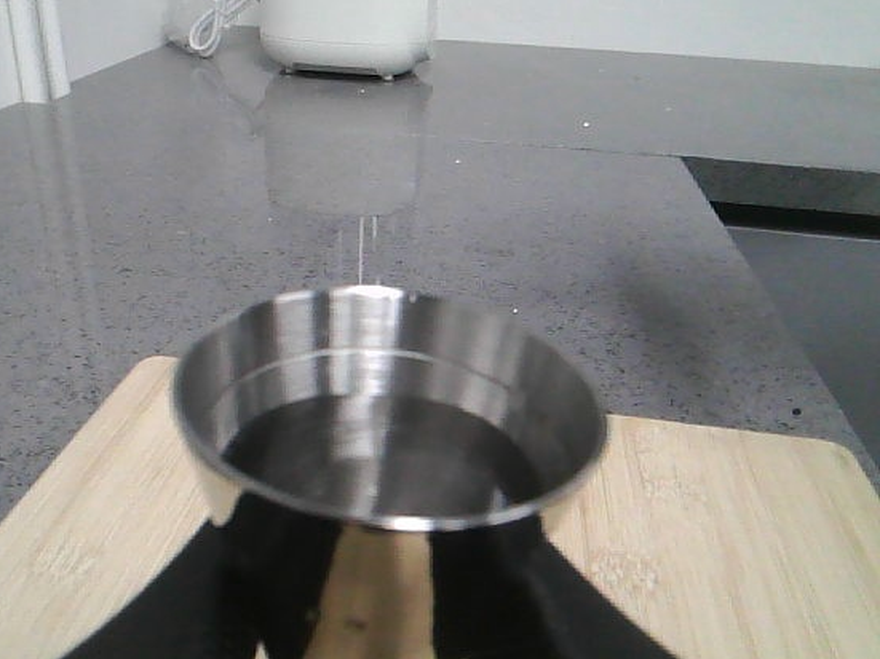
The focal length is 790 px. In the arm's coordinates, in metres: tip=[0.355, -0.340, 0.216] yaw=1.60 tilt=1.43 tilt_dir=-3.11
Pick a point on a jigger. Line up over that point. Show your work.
Jigger: at (380, 434)
Where the gripper would land: (367, 546)
Offset right in the picture: about 0.002 m
Offset up in the picture: about 0.002 m
Picture right, in the arm's axes = (cos(yaw), sin(yaw)) = (cos(1.60), sin(1.60)) = (-0.029, 1.000)
Picture up, in the arm's axes = (-sin(yaw), cos(yaw)) = (-1.000, -0.029)
Move = offset right * picture right + offset up * picture up = 0.002 * (-0.029, 1.000) + 0.002 * (-1.000, -0.029) = (-0.002, 0.002) m
New position = tip + move = (0.355, -0.340) + (-0.002, 0.002) = (0.353, -0.338) m
Distance to move = sqrt((-0.002)^2 + 0.002^2) = 0.003 m
Lined up before the move (within 0.02 m)? 0.003 < 0.02, so yes
